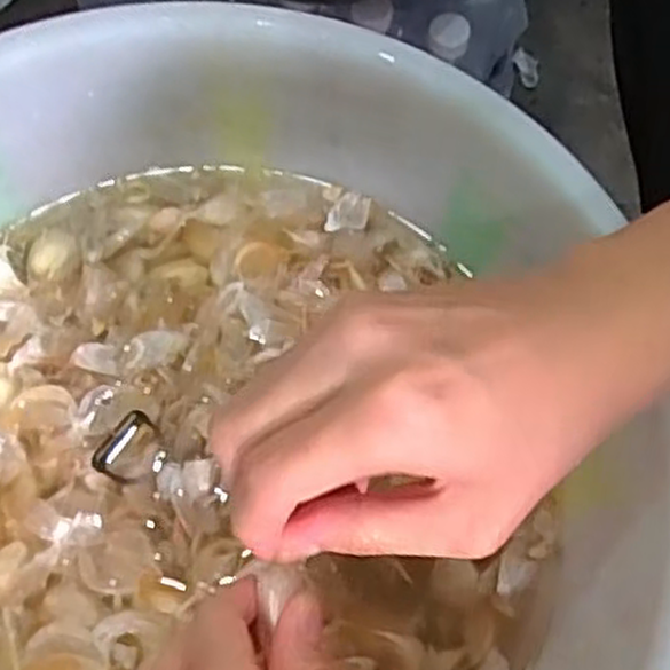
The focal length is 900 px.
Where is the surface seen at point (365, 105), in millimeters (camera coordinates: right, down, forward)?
(15, -108, 416)

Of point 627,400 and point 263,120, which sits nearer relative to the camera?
point 627,400

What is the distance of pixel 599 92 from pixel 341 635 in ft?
2.303

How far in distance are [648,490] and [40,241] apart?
30.7 centimetres

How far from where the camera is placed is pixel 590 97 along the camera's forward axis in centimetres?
91.1

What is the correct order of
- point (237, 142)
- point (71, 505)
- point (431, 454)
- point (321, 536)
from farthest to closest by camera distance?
point (237, 142)
point (71, 505)
point (321, 536)
point (431, 454)

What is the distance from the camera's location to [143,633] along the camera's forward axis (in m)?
0.381

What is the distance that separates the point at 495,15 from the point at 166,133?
1.215 ft

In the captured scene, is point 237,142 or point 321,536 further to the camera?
point 237,142

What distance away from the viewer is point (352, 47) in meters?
0.397

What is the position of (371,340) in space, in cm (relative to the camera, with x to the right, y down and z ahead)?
(1.0, 0.1, 23.8)

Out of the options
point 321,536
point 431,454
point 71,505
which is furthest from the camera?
point 71,505

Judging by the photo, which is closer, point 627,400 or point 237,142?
point 627,400

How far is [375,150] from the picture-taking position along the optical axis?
433mm

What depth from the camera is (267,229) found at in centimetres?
46.4

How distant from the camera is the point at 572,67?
921 millimetres

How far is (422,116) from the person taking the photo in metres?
0.402

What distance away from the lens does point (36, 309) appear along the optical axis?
43.6cm

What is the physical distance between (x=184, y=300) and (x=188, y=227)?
44 mm

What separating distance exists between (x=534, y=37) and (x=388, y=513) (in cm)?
77.4

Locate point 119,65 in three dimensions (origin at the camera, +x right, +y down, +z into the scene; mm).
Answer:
(-99, -125, 408)

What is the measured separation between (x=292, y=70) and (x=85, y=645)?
265mm

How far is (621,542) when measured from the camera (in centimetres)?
34.9
